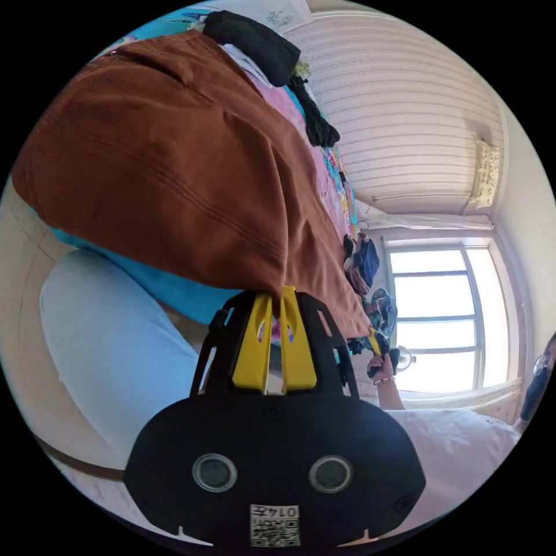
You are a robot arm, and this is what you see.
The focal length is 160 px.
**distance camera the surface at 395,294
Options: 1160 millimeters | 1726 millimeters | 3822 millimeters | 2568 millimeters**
1726 millimeters

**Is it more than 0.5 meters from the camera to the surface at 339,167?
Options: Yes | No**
Yes

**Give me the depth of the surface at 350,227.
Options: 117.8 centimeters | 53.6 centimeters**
117.8 centimeters

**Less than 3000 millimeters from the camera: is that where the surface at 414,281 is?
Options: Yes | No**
Yes

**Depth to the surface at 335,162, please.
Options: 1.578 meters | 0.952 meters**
0.952 meters

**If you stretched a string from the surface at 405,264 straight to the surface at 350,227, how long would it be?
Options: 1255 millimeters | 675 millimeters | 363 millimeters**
1255 millimeters

